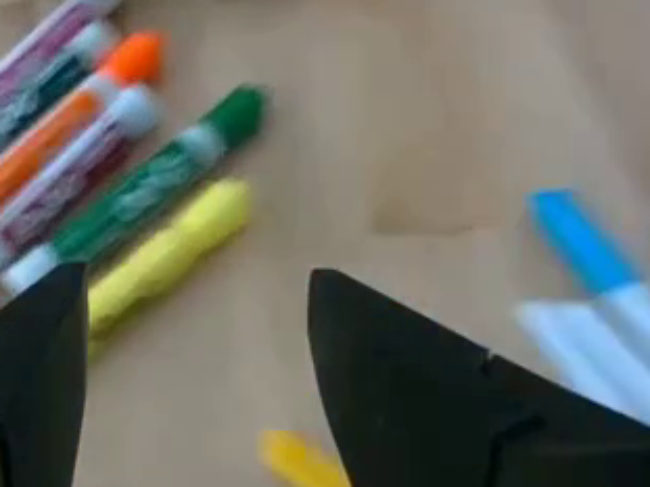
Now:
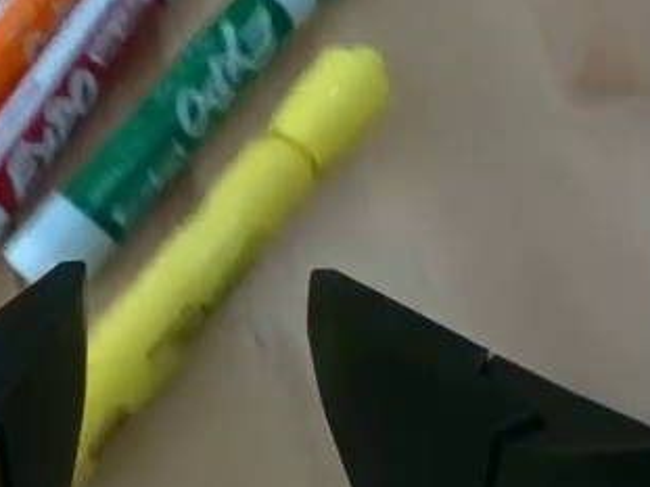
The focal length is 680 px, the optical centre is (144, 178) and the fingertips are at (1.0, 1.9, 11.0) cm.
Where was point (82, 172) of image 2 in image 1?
[59, 233]
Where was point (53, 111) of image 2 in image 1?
[48, 196]
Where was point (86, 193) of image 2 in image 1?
[58, 244]
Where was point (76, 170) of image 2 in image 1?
[57, 231]
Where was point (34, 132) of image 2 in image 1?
[36, 206]
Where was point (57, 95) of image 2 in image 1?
[53, 187]
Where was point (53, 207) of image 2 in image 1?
[40, 251]
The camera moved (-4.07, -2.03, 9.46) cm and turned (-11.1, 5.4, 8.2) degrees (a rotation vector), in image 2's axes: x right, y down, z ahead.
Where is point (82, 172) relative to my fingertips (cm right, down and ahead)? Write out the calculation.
Same point in image 1: (59, 233)
Lens distortion: small
Without the rotation = (59, 233) rotated by (11.1, -5.4, -8.2) degrees = (-8, 117)
Disparity in x = -8 - 82 = -90 px
Pixels from centre = -8 - 144 = -152 px
Depth = (focal length × move right - pixels from centre × move ahead) / disparity = (680 × (-4.07) - (-152) × 9.46) / (-90) = (-2767.6 - (-1437.92)) / (-90) = -1329.68 / (-90) = 14.8 cm
Right of the camera = (x - centre x) × depth / focal length = (82 - 144) × 14.8 / 680 = -1.3 cm
Down from the camera = (y - centre y) × depth / focal length = (172 - 178) × 14.8 / 680 = -0.1 cm
From the fingertips = (right, down, depth) - fingertips = (-1.3, -0.1, 14.8) - (1.0, 1.9, 11.0) = (-2.3, -2.0, 3.8) cm
Would closing now pinch that exact spot? no
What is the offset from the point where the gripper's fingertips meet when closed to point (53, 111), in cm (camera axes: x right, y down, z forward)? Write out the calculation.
Same point in image 1: (48, 196)
Lens distortion: small
Without the rotation = (48, 196) rotated by (11.1, -5.4, -8.2) degrees = (-26, 81)
Disparity in x = -26 - 53 = -79 px
Pixels from centre = -26 - 144 = -170 px
Depth = (focal length × move right - pixels from centre × move ahead) / disparity = (680 × (-4.07) - (-170) × 9.46) / (-79) = (-2767.6 - (-1608.2)) / (-79) = -1159.4 / (-79) = 14.7 cm
Right of the camera = (x - centre x) × depth / focal length = (53 - 144) × 14.7 / 680 = -2.0 cm
Down from the camera = (y - centre y) × depth / focal length = (111 - 178) × 14.7 / 680 = -1.4 cm
From the fingertips = (right, down, depth) - fingertips = (-2.0, -1.4, 14.7) - (1.0, 1.9, 11.0) = (-3.0, -3.3, 3.7) cm
Would closing now pinch that exact spot? no
